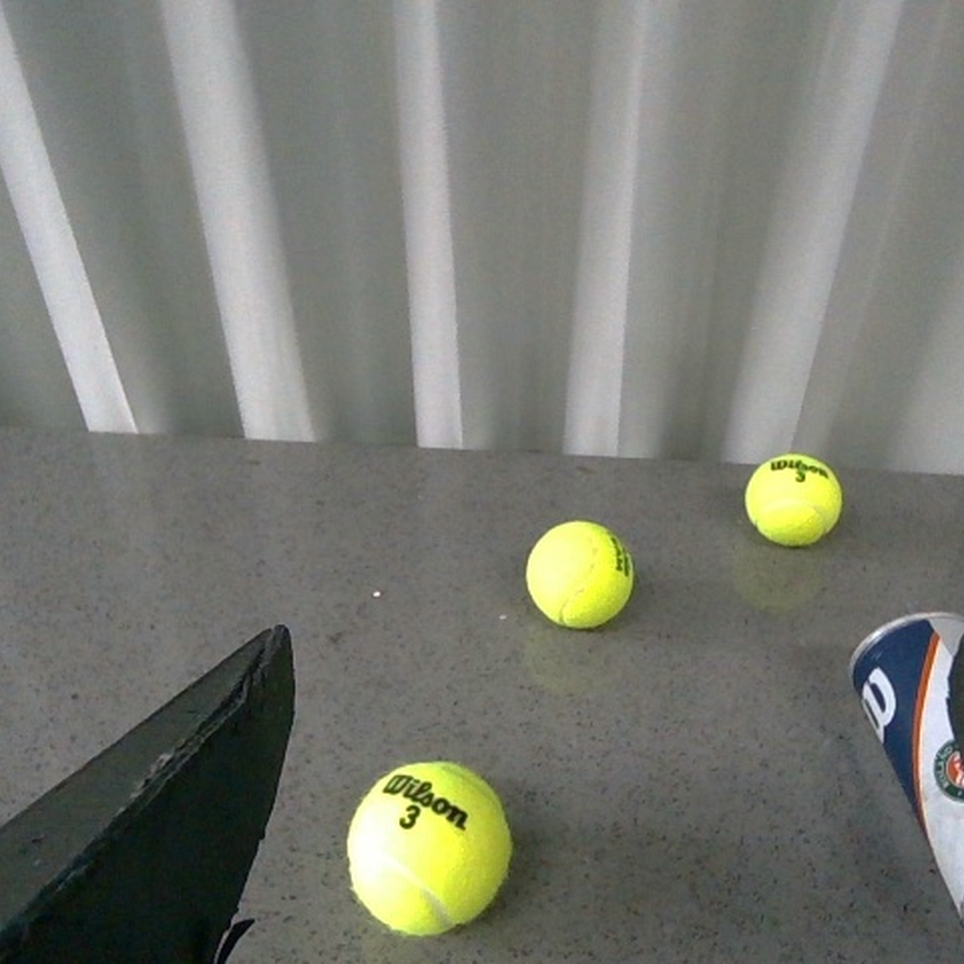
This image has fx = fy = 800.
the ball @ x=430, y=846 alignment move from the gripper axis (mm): 52 to the left; 207 down
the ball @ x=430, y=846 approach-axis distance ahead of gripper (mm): 124
